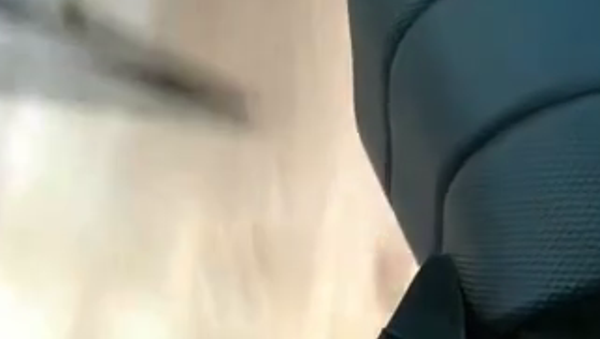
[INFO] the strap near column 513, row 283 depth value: 77 mm.
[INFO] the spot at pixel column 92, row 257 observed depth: 409 mm.
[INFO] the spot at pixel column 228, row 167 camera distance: 386 mm.
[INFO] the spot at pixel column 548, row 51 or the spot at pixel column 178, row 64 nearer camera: The spot at pixel column 548, row 51.
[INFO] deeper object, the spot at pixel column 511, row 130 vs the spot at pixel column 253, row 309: The spot at pixel column 253, row 309.
